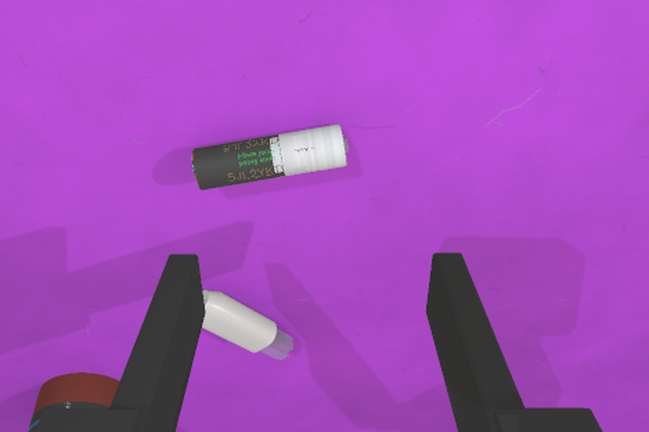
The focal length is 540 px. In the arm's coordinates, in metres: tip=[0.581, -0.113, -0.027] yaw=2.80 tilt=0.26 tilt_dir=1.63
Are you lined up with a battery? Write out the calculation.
Battery: at (270, 157)
Where the gripper would land: (300, 177)
Error right in the picture ≈ -0.010 m
Error up in the picture ≈ 0.021 m
Picture right, in the arm's axes = (cos(yaw), sin(yaw)) = (cos(2.80), sin(2.80)) = (-0.942, 0.335)
Picture up, in the arm's axes = (-sin(yaw), cos(yaw)) = (-0.335, -0.942)
Move = error right × picture right + error up × picture up = -0.010 × (-0.942, 0.335) + 0.021 × (-0.335, -0.942) = (0.002, -0.023) m
Target = tip + move = (0.581, -0.113) + (0.002, -0.023) = (0.583, -0.136) m
Distance to move = √(0.002² + (-0.023)²) = 0.023 m
Lined up (within 0.02 m)? 0.023 ≥ 0.02, so no
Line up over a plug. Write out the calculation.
Plug: at (244, 326)
Where the gripper would land: (300, 177)
Error right in the picture ≈ -0.028 m
Error up in the picture ≈ -0.075 m
Picture right, in the arm's axes = (cos(yaw), sin(yaw)) = (cos(2.80), sin(2.80)) = (-0.942, 0.335)
Picture up, in the arm's axes = (-sin(yaw), cos(yaw)) = (-0.335, -0.942)
Move = error right × picture right + error up × picture up = -0.028 × (-0.942, 0.335) + (-0.075) × (-0.335, -0.942) = (0.052, 0.061) m
Target = tip + move = (0.581, -0.113) + (0.052, 0.061) = (0.633, -0.052) m
Distance to move = √(0.052² + 0.061²) = 0.080 m
Lined up to begin with (within 0.02 m)? 0.080 ≥ 0.02, so no
